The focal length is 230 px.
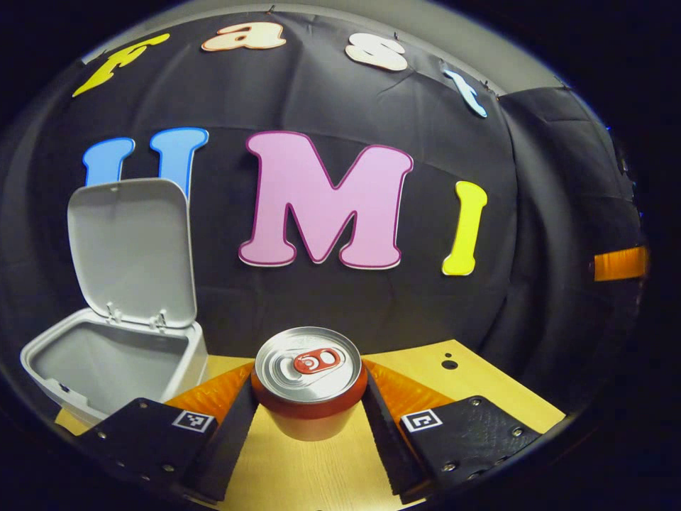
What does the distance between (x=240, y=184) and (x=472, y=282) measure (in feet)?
2.343

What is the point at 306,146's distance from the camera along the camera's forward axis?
0.409 metres

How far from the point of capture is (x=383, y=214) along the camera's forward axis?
490mm

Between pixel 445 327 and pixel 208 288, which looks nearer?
pixel 208 288

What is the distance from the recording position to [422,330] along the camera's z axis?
0.647 metres

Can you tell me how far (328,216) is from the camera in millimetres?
457

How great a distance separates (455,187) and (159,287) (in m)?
0.673

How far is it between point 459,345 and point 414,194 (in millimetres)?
618

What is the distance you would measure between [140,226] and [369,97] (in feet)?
1.818

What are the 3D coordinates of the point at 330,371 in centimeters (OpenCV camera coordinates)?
(-0.3, 6.8, 10.4)

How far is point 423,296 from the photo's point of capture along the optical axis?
598 millimetres

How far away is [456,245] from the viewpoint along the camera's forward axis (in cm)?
57.5

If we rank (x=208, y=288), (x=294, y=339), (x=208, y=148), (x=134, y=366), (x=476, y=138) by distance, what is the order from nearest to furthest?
(x=294, y=339) < (x=134, y=366) < (x=208, y=148) < (x=208, y=288) < (x=476, y=138)

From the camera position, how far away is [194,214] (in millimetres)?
379

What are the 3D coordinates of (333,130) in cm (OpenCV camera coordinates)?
(-0.6, -30.0, 41.7)

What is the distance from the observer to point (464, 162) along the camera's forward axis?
535mm

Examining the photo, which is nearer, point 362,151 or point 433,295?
point 362,151
